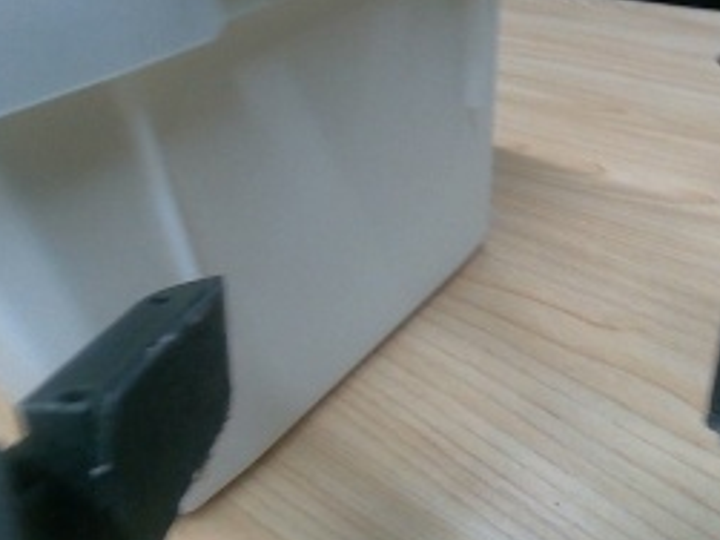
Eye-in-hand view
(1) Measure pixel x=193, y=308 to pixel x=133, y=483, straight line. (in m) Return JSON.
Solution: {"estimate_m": 0.024}
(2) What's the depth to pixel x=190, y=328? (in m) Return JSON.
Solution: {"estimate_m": 0.082}
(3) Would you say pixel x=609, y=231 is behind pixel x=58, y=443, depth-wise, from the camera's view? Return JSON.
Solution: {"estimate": true}
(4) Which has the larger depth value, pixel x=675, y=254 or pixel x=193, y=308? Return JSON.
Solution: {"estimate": "pixel x=675, y=254"}
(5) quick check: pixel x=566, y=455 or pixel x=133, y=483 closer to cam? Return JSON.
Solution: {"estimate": "pixel x=133, y=483"}
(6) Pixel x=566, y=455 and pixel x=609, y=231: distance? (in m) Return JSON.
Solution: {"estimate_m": 0.111}
